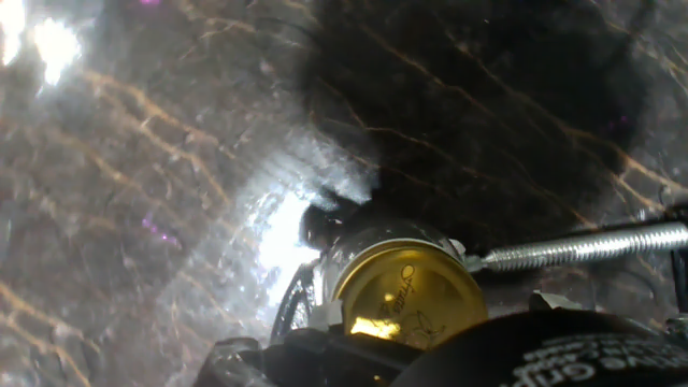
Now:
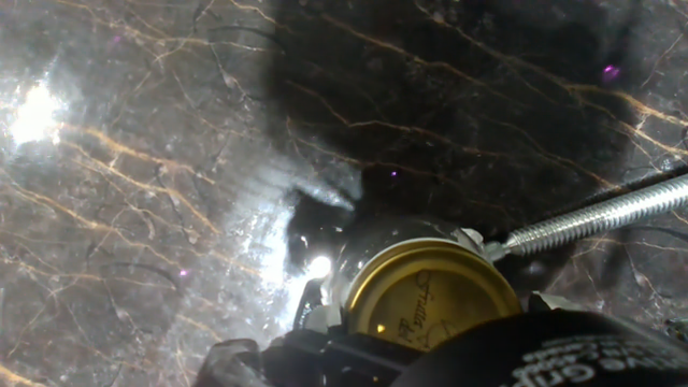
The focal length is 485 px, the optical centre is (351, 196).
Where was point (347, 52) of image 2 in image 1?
[375, 62]
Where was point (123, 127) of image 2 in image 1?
[161, 92]
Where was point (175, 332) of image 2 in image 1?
[174, 287]
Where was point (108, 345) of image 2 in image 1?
[110, 289]
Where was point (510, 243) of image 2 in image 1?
[488, 258]
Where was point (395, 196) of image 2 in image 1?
[394, 199]
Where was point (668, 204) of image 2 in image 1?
[635, 250]
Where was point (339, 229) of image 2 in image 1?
[338, 221]
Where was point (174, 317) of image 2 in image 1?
[175, 273]
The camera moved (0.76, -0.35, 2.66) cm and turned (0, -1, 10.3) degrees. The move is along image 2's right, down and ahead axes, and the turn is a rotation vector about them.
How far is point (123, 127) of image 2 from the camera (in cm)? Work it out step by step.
In image 1: (161, 92)
Lens distortion: small
Without the rotation = (161, 92) rotated by (0, 1, -10.3) degrees = (155, 127)
Disparity in x = 155 - 123 = 32 px
Pixels from centre = 155 - 351 = -196 px
Depth = (focal length * move right - pixels from centre * move ahead) / disparity = (485 * 0.76 - (-196) * 2.66) / 32 = (368.6 - (-521.36)) / 32 = 889.96 / 32 = 27.8 cm
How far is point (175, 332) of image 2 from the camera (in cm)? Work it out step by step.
In image 1: (174, 287)
Lens distortion: small
Without the rotation = (174, 287) rotated by (0, 1, -10.3) degrees = (202, 316)
Disparity in x = 202 - 175 = 27 px
Pixels from centre = 202 - 351 = -149 px
Depth = (focal length * move right - pixels from centre * move ahead) / disparity = (485 * 0.76 - (-149) * 2.66) / 27 = (368.6 - (-396.34)) / 27 = 764.94 / 27 = 28.3 cm
